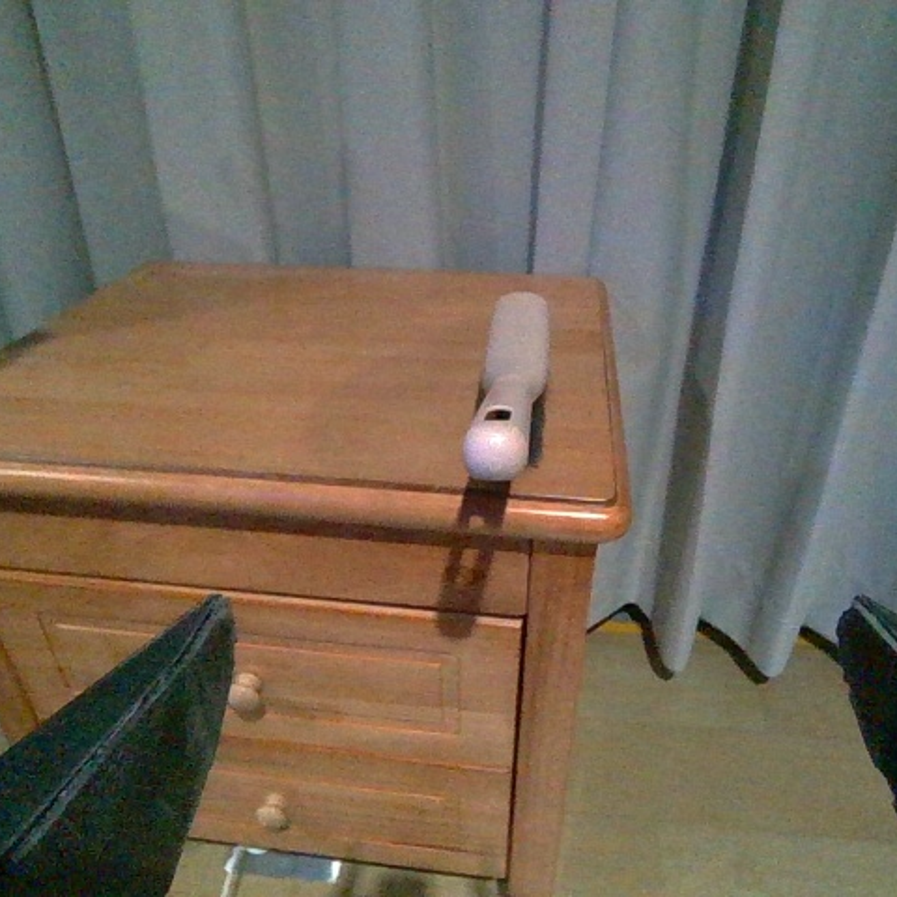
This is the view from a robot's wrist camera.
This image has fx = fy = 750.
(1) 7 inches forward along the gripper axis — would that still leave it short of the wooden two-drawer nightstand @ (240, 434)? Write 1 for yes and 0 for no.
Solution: 1
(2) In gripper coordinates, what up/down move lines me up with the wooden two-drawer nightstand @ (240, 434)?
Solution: down 5.6 inches
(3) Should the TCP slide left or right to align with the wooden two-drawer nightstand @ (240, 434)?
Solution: left
